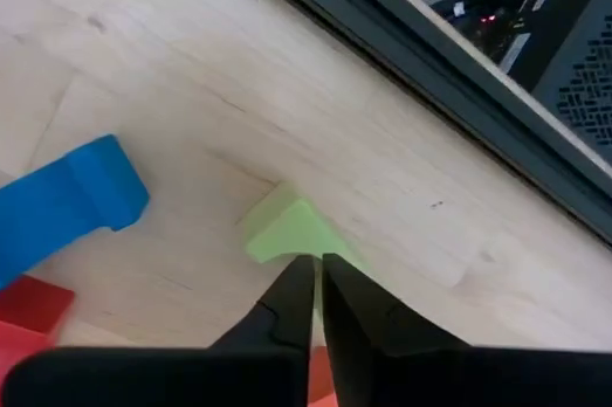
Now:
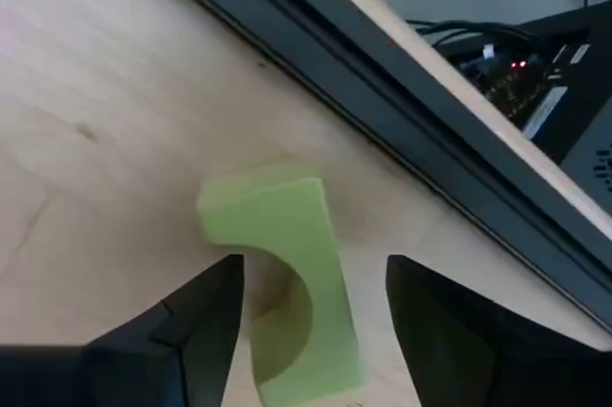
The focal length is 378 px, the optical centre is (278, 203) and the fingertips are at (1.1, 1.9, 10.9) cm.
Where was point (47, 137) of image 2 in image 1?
[65, 28]
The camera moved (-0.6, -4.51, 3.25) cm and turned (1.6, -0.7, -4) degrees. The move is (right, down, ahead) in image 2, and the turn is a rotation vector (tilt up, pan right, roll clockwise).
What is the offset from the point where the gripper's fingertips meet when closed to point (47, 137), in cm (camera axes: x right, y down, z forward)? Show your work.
In image 1: (65, 28)
Lens distortion: small
With the camera's turn undone = (65, 28) rotated by (-1.6, 0.7, 4) degrees = (86, 28)
Shift in y = 28 - 137 = -109 px
Pixels from centre = 28 - 203 = -175 px
Depth = (focal length · move down - pixels from centre · move ahead) / shift = (378 · (-4.51) - (-175) · 3.25) / (-109) = (-1704.78 - (-568.75)) / (-109) = -1136.03 / (-109) = 10.4 cm
Right of the camera = (x - centre x) · depth / focal length = (47 - 278) · 10.4 / 378 = -6.4 cm
Down from the camera = (y - centre y) · depth / focal length = (137 - 203) · 10.4 / 378 = -1.8 cm
From the fingertips = (right, down, depth) - fingertips = (-6.4, -1.8, 10.4) - (1.1, 1.9, 10.9) = (-7.5, -3.7, -0.5) cm
Between the fingers? no
